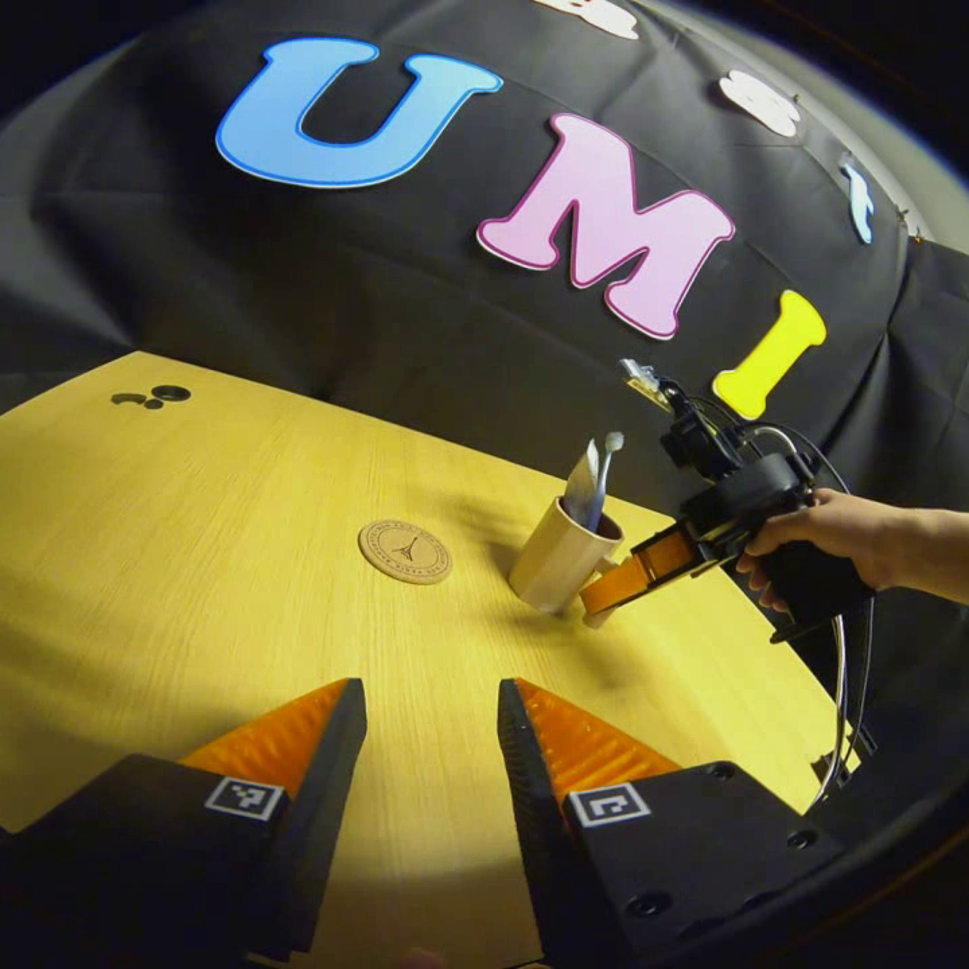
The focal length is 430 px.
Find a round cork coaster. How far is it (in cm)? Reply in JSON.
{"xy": [404, 549], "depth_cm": 39.5}
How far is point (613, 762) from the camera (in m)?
0.089
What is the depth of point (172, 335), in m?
0.518
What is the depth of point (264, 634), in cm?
24.8
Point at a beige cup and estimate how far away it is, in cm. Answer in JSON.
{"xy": [565, 553], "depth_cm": 36.5}
